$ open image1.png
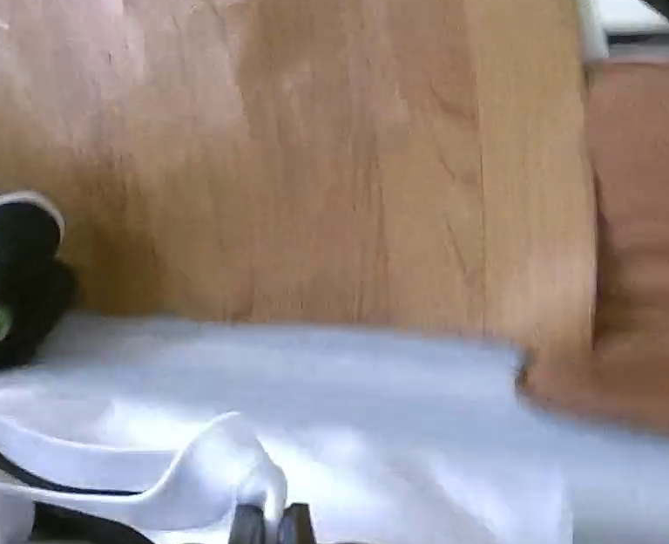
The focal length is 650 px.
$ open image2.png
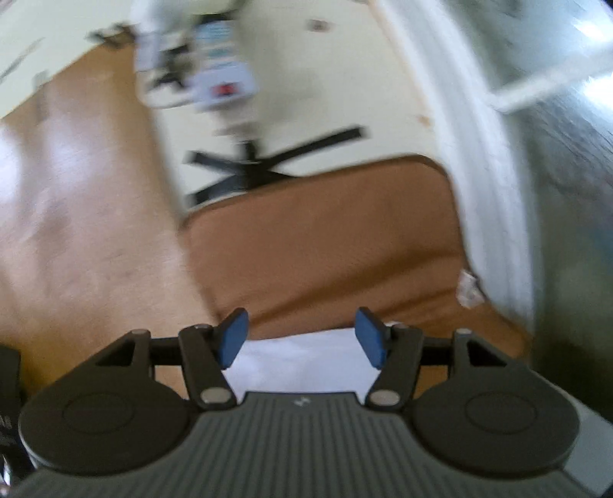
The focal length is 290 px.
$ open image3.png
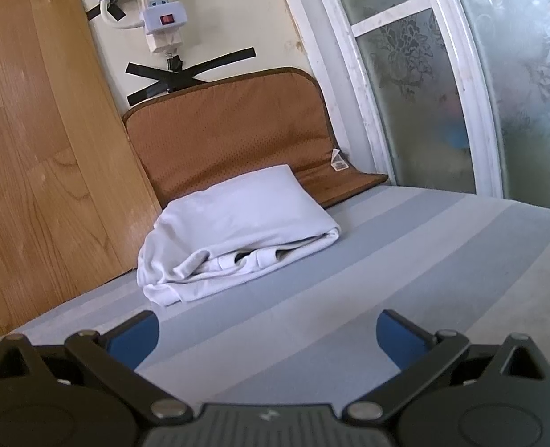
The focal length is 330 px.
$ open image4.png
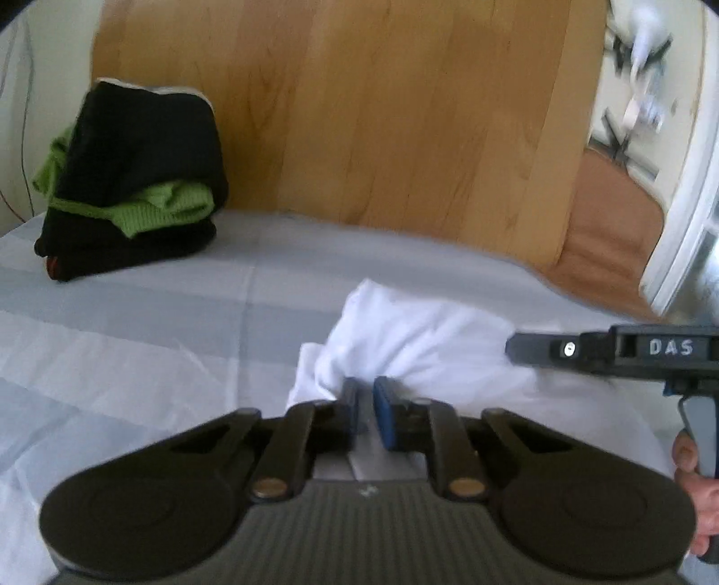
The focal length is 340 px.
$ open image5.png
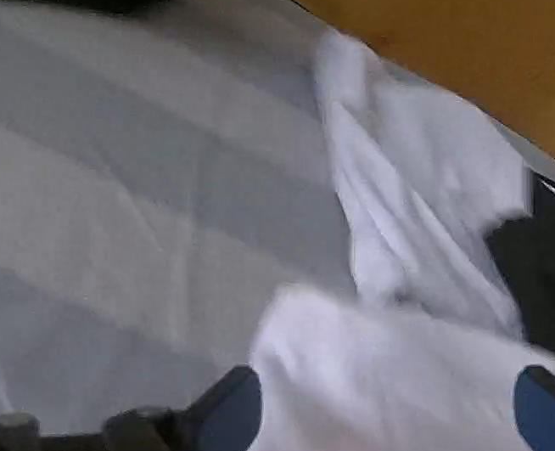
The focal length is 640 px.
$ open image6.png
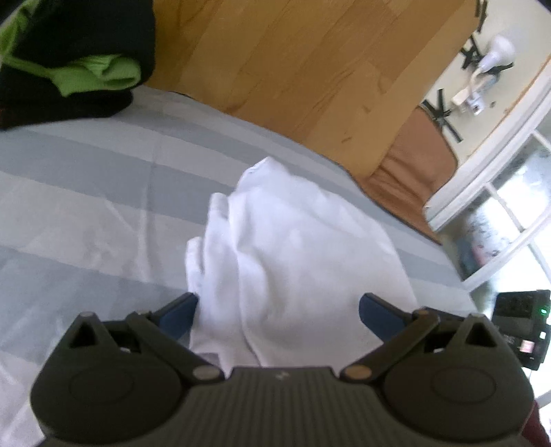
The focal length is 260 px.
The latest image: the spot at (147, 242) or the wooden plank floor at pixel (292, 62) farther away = wooden plank floor at pixel (292, 62)
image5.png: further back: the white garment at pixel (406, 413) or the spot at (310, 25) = spot at (310, 25)
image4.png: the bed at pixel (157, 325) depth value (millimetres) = 211
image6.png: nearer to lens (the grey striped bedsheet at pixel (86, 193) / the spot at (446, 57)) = grey striped bedsheet at pixel (86, 193)
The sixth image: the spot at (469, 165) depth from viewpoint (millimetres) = 598
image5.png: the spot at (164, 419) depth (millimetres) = 104
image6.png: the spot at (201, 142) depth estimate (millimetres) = 283
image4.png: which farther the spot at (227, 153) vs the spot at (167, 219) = spot at (227, 153)
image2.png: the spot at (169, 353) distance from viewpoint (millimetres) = 76
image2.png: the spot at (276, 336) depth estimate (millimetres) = 287
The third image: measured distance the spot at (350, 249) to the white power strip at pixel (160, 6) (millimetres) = 404
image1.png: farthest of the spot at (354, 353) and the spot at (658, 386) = spot at (354, 353)
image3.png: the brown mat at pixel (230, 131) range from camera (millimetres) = 463
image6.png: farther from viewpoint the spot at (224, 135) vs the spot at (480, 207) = spot at (480, 207)
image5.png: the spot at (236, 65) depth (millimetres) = 340
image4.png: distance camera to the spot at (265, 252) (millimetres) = 337
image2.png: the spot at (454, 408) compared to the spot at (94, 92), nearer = spot at (454, 408)
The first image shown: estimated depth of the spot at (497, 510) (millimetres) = 313
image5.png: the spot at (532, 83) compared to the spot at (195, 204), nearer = spot at (195, 204)
